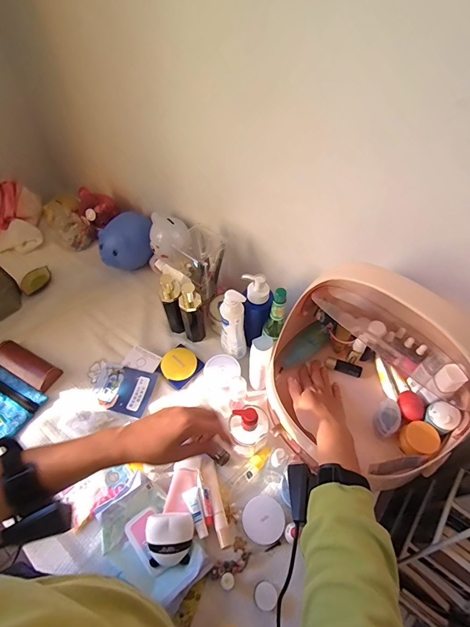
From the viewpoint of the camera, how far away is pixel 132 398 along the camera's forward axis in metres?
0.731

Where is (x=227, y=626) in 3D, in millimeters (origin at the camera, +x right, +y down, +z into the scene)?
(-11, 477, 530)

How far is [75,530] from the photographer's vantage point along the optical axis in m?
0.595

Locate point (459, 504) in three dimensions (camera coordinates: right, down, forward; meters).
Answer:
(0.440, 0.373, 0.680)

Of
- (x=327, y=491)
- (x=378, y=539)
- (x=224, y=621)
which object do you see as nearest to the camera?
(x=378, y=539)

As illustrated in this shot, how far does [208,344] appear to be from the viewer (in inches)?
31.93

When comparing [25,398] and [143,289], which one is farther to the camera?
[143,289]

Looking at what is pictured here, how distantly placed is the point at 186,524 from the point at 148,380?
0.290 m

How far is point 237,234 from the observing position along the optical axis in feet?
2.491

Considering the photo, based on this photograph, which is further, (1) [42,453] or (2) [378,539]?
(1) [42,453]

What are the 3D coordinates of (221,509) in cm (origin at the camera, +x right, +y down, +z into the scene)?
(-2.3, 33.6, 59.6)

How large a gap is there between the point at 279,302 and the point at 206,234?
259 mm

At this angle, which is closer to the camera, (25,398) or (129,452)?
(129,452)

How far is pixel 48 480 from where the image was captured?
0.391m

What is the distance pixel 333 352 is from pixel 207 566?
41.6 centimetres

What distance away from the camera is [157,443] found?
41.2 centimetres

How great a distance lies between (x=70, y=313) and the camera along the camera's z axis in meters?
0.868

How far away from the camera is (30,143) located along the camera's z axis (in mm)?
976

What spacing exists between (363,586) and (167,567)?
15.06 inches

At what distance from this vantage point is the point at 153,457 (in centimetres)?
41.5

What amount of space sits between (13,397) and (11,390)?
0.018 meters

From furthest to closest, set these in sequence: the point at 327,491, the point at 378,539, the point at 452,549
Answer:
the point at 452,549 > the point at 327,491 > the point at 378,539

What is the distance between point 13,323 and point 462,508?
105.3cm
